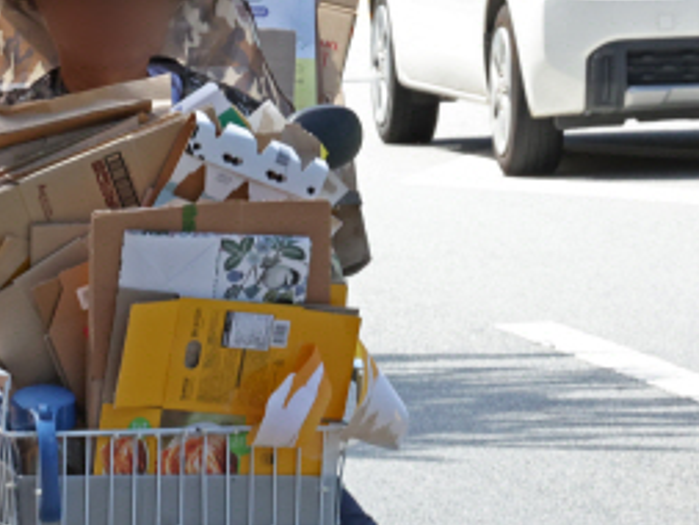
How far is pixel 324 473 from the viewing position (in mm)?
8413

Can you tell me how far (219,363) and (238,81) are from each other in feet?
3.36

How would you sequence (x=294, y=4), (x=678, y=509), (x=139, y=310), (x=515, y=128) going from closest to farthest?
(x=139, y=310) → (x=294, y=4) → (x=678, y=509) → (x=515, y=128)

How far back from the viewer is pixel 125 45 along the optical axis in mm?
9182

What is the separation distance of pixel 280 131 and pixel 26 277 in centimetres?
56

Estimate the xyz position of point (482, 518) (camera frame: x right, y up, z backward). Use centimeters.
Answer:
(32, -61, -1470)

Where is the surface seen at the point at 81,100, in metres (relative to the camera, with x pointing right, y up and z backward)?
(-0.38, 0.23, -8.71)

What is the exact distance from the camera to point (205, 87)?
28.8 feet

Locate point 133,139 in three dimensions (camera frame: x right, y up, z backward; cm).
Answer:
(-29, 17, -843)

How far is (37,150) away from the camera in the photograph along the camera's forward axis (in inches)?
343

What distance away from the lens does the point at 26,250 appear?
8.45m

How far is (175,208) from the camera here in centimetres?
827

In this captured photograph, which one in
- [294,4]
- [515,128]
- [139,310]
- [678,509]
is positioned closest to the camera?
[139,310]

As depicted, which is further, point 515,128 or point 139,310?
point 515,128

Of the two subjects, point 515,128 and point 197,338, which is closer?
point 197,338

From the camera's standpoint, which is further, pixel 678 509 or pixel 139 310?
pixel 678 509

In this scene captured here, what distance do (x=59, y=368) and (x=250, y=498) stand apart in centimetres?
35

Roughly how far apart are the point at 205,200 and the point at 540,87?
18209 mm

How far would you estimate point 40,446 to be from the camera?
324 inches

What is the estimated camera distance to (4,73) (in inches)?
360

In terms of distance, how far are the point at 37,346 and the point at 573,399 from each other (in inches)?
364

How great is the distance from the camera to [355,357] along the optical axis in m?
8.41

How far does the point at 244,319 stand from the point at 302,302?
0.43 feet
